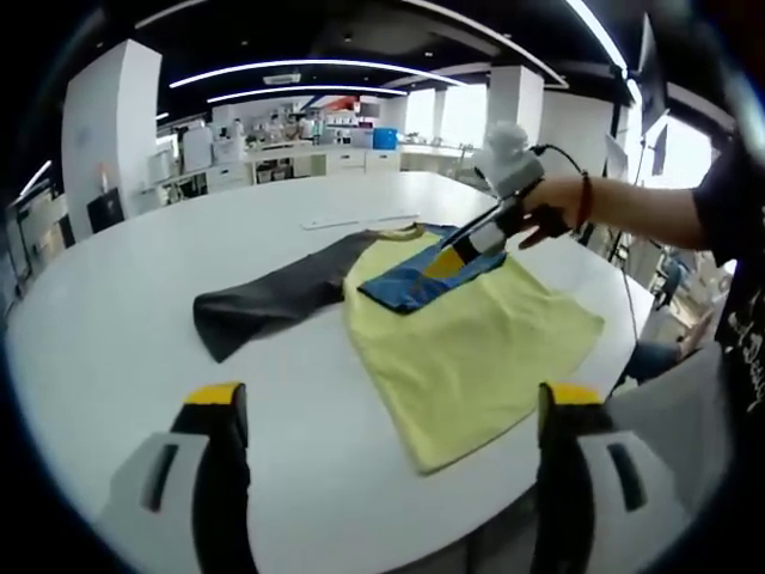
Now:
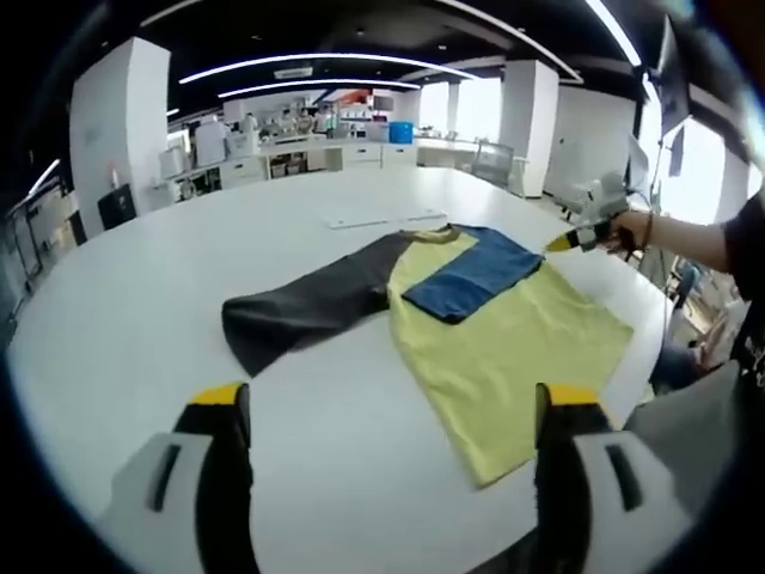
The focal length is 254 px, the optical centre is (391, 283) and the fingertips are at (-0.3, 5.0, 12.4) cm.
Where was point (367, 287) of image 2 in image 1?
[325, 281]
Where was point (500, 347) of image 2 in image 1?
[454, 337]
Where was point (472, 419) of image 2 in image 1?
[420, 406]
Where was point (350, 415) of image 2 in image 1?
[301, 397]
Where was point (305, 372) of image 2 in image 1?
[265, 359]
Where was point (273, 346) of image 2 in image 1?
[238, 334]
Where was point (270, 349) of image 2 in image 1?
[235, 337]
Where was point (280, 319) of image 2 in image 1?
[245, 311]
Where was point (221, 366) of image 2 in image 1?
[193, 356]
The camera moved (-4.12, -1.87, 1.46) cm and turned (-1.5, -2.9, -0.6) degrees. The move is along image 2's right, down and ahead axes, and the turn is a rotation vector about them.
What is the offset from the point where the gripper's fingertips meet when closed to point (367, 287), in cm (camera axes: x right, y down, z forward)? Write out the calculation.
Match in image 1: (325, 281)
Lens distortion: too large to triangulate
Depth ≈ 35.3 cm
Right of the camera = (x − centre x) × depth ÷ focal length = (367 − 391) × 35.3 ÷ 254 = -3.3 cm
Down from the camera = (y − centre y) × depth ÷ focal length = (287 − 283) × 35.3 ÷ 254 = 0.6 cm
From the fingertips = (right, down, depth) − fingertips = (-3.3, 0.6, 35.3) − (-0.3, 5.0, 12.4) = (-3.0, -4.4, 22.9) cm
If I closed now, would that point be between the fingertips? no
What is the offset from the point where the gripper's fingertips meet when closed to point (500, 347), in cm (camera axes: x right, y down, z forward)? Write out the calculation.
Match in image 1: (454, 337)
Lens distortion: too large to triangulate
Depth ≈ 27.9 cm
Right of the camera ≈ 13.1 cm
Down from the camera ≈ 7.7 cm
From the fingertips = (right, down, depth) − fingertips = (13.1, 7.7, 27.9) − (-0.3, 5.0, 12.4) = (13.4, 2.7, 15.5) cm
If I closed now, would that point be between the fingertips? no
